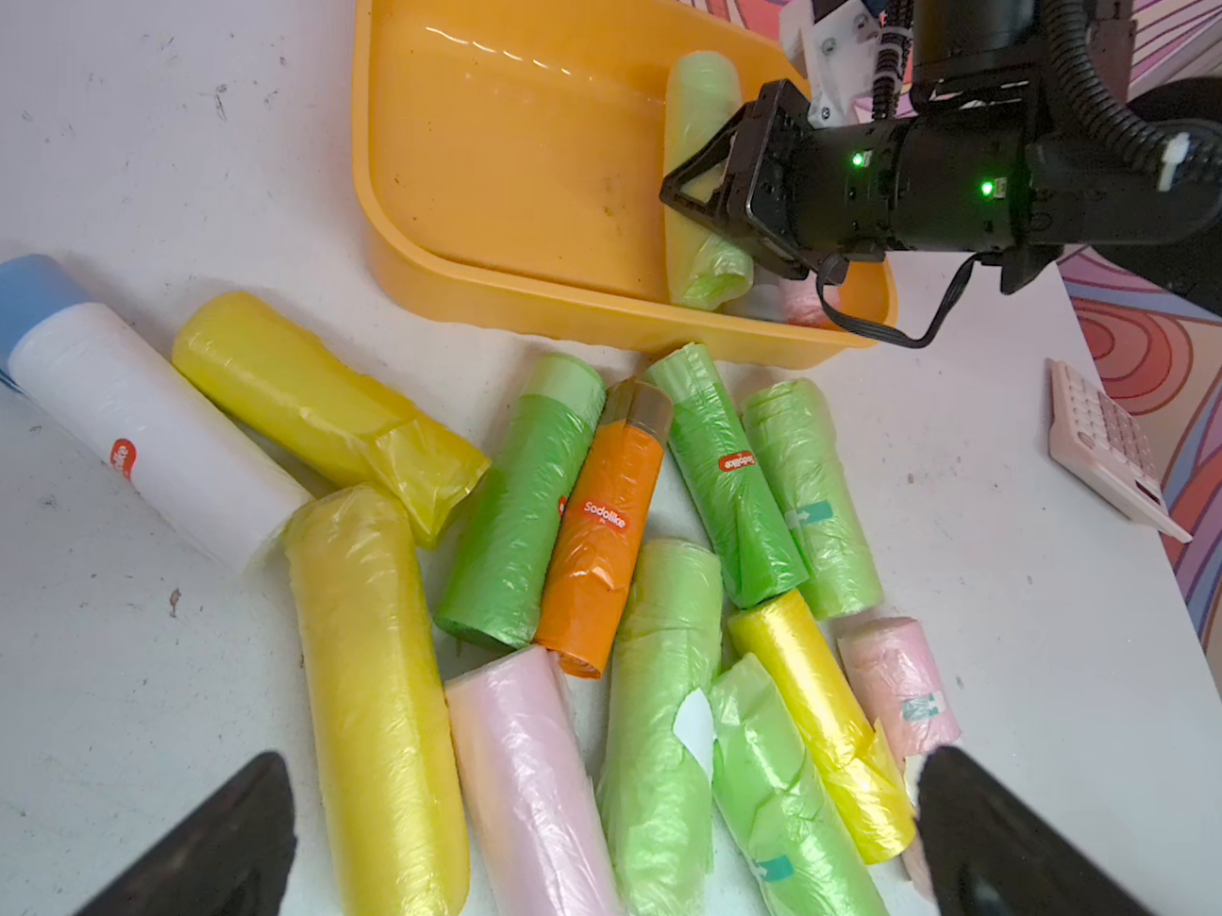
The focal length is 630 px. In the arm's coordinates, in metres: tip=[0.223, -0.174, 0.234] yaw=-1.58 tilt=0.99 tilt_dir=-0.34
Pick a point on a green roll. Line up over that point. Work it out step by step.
Green roll: at (825, 903)
Going straight down, the gripper lands at: (391, 770)
Error right in the image ≈ 0.201 m
Error up in the image ≈ -0.054 m
Image right, in the arm's axes = (cos(yaw), sin(yaw)) = (cos(-1.58), sin(-1.58)) = (-0.009, -1.000)
Image up, in the arm's axes = (-sin(yaw), cos(yaw)) = (1.000, -0.009)
Move = error right · image right + error up · image up = 0.201 · (-0.009, -1.000) + (-0.054) · (1.000, -0.009) = (-0.056, -0.201) m
New position = tip + move = (0.223, -0.174) + (-0.056, -0.201) = (0.167, -0.375) m
Distance to move = √((-0.056)² + (-0.201)²) = 0.209 m
Lined up before the move (within 0.02 m)? 0.209 ≥ 0.02, so no
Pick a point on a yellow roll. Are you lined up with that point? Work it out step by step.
Yellow roll: at (391, 792)
Going straight down, the gripper lands at: (391, 770)
Error right in the image ≈ 0.001 m
Error up in the image ≈ -0.007 m
Image right, in the arm's axes = (cos(yaw), sin(yaw)) = (cos(-1.58), sin(-1.58)) = (-0.009, -1.000)
Image up, in the arm's axes = (-sin(yaw), cos(yaw)) = (1.000, -0.009)
Move = error right · image right + error up · image up = 0.001 · (-0.009, -1.000) + (-0.007) · (1.000, -0.009) = (-0.007, -0.001) m
New position = tip + move = (0.223, -0.174) + (-0.007, -0.001) = (0.216, -0.175) m
Distance to move = √((-0.007)² + (-0.001)²) = 0.007 m
Lined up (within 0.02 m)? 0.007 < 0.02, so yes
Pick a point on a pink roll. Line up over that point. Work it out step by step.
Pink roll: at (529, 792)
Going straight down, the gripper lands at: (391, 770)
Error right in the image ≈ 0.055 m
Error up in the image ≈ -0.008 m
Image right, in the arm's axes = (cos(yaw), sin(yaw)) = (cos(-1.58), sin(-1.58)) = (-0.009, -1.000)
Image up, in the arm's axes = (-sin(yaw), cos(yaw)) = (1.000, -0.009)
Move = error right · image right + error up · image up = 0.055 · (-0.009, -1.000) + (-0.008) · (1.000, -0.009) = (-0.008, -0.055) m
New position = tip + move = (0.223, -0.174) + (-0.008, -0.055) = (0.215, -0.229) m
Distance to move = √((-0.008)² + (-0.055)²) = 0.056 m
Lined up before the move (within 0.02 m)? 0.056 ≥ 0.02, so no
